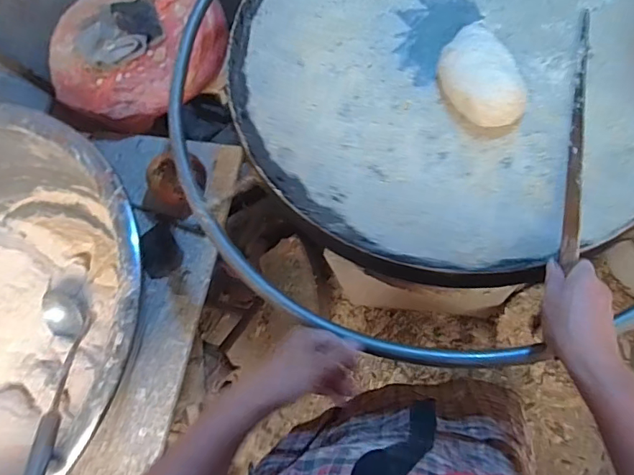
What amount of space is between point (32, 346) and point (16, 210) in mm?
244

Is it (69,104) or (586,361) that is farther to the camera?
(69,104)

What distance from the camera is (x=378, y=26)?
2.001ft

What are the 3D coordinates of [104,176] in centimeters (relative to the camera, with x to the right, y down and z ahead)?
(-28.0, -8.8, 67.2)

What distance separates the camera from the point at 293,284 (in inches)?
50.33

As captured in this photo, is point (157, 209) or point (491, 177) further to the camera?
point (157, 209)

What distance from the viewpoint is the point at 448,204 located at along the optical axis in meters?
0.526

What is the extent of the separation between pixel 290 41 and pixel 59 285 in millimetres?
529

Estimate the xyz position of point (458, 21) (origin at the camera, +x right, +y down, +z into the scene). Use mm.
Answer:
(196, -300, 587)

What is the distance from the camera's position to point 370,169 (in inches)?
22.10

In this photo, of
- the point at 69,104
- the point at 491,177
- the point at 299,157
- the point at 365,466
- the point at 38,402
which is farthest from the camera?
the point at 69,104

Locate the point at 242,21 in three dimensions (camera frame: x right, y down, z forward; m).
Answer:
(-0.105, -0.318, 0.666)

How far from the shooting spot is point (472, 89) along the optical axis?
50.7 cm

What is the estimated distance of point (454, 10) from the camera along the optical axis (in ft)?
1.949

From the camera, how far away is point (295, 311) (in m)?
0.552

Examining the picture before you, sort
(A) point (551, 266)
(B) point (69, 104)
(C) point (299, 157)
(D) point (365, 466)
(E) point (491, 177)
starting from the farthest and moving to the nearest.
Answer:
(B) point (69, 104)
(C) point (299, 157)
(E) point (491, 177)
(A) point (551, 266)
(D) point (365, 466)

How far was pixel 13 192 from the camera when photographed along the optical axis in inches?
35.09

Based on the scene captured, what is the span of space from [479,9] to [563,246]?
35.0cm

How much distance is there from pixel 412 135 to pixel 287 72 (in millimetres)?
200

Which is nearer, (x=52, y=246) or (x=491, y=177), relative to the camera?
(x=491, y=177)

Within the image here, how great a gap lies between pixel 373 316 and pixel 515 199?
89.9 cm

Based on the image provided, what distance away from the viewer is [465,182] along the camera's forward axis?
52.7 cm

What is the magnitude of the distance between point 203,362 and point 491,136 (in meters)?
0.739
